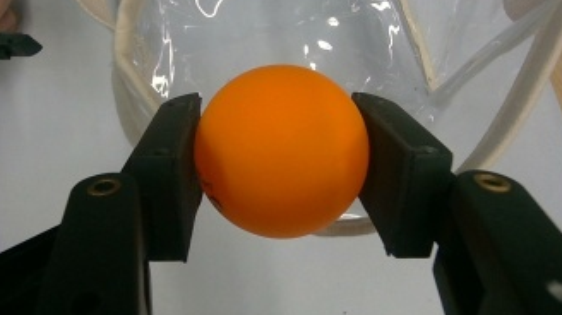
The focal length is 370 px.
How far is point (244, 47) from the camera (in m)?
0.34
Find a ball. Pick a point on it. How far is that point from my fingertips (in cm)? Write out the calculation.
Where the fingertips would meet: at (279, 153), depth ≈ 11.2 cm
Ball: at (281, 151), depth ≈ 8.3 cm
Ahead = object depth − fingertip depth = 8.3 − 11.2 = -2.9 cm
Right of the fingertips ≈ -0.2 cm
Down from the fingertips ≈ -0.2 cm
Distance = √(ahead² + right² + down²) = √((-2.9)² + (-0.2)² + (-0.2)²) = 2.9 cm
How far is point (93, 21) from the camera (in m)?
0.35
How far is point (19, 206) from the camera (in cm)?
33.2
